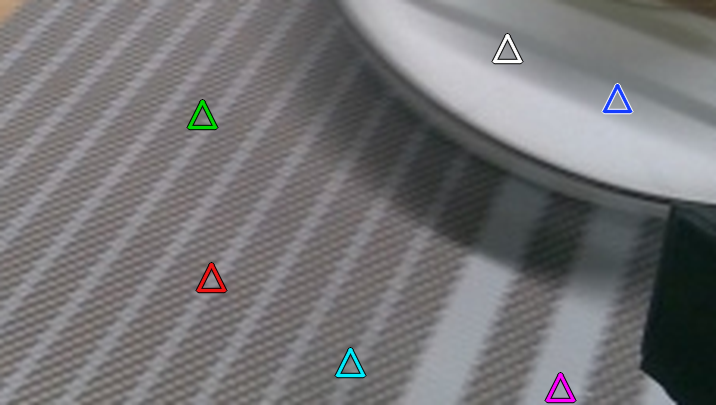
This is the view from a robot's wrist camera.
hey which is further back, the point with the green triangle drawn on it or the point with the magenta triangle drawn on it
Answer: The point with the green triangle drawn on it.
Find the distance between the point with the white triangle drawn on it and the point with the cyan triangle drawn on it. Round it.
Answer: Approx. 10 centimetres.
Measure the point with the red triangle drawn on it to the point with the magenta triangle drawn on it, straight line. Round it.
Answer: Approx. 8 centimetres.
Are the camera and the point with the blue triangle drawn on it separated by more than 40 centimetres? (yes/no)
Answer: No.
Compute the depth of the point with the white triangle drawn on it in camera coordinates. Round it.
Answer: Approx. 20 centimetres.
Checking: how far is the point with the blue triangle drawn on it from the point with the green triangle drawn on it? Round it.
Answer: Approx. 11 centimetres.
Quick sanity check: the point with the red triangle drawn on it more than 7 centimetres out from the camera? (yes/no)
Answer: Yes.
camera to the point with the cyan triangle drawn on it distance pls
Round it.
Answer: Approx. 15 centimetres.
